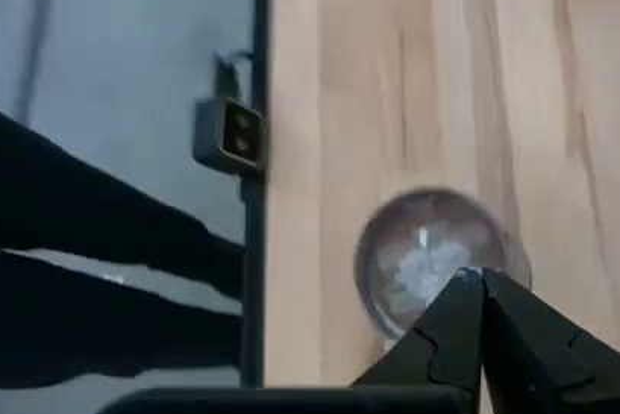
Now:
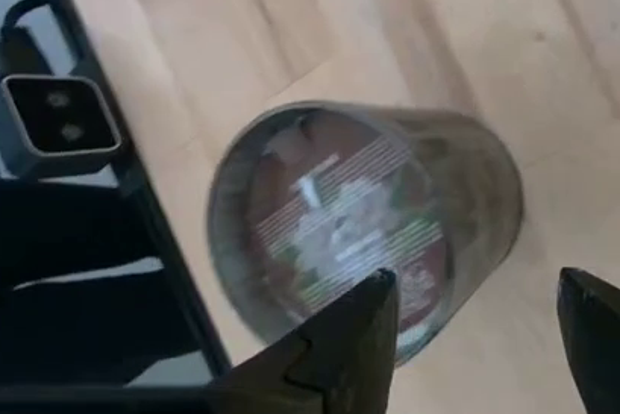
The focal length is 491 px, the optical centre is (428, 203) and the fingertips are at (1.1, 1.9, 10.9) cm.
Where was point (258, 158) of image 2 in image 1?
[399, 210]
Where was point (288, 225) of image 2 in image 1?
[400, 252]
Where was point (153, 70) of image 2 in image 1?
[306, 127]
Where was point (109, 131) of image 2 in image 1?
[260, 153]
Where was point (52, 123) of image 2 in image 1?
[234, 134]
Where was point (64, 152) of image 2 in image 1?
[233, 154]
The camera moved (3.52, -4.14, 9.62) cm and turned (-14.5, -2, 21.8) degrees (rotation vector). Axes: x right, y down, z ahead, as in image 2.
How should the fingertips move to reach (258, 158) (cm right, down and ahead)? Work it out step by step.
Match in image 1: (399, 210)
Lens distortion: small
Without the rotation = (399, 210) rotated by (14.5, 2, -21.8) degrees = (396, 94)
Shift in x = 396 - 258 = 138 px
Pixels from centre = 396 - 428 = -32 px
Depth = (focal length · move right - pixels from centre · move ahead) / shift = (491 · 3.52 - (-32) · 9.62) / 138 = (1728.32 - (-307.84)) / 138 = 2036.16 / 138 = 14.8 cm
Right of the camera = (x - centre x) · depth / focal length = (258 - 428) · 14.8 / 491 = -5.1 cm
Down from the camera = (y - centre y) · depth / focal length = (158 - 203) · 14.8 / 491 = -1.4 cm
Offset = (right, down, depth) - fingertips = (-5.1, -1.4, 14.8) - (1.1, 1.9, 10.9) = (-6.2, -3.3, 3.9) cm
Would closing now pinch that exact spot? no
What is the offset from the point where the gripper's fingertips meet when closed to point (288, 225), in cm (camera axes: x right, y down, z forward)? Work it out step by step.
Match in image 1: (400, 252)
Lens distortion: small
Without the rotation = (400, 252) rotated by (14.5, 2, -21.8) degrees = (413, 134)
Shift in x = 413 - 288 = 125 px
Pixels from centre = 413 - 428 = -15 px
Depth = (focal length · move right - pixels from centre · move ahead) / shift = (491 · 3.52 - (-15) · 9.62) / 125 = (1728.32 - (-144.3)) / 125 = 1872.62 / 125 = 15.0 cm
Right of the camera = (x - centre x) · depth / focal length = (288 - 428) · 15.0 / 491 = -4.3 cm
Down from the camera = (y - centre y) · depth / focal length = (225 - 203) · 15.0 / 491 = 0.7 cm
Offset = (right, down, depth) - fingertips = (-4.3, 0.7, 15.0) - (1.1, 1.9, 10.9) = (-5.4, -1.2, 4.1) cm
Would closing now pinch that exact spot? no
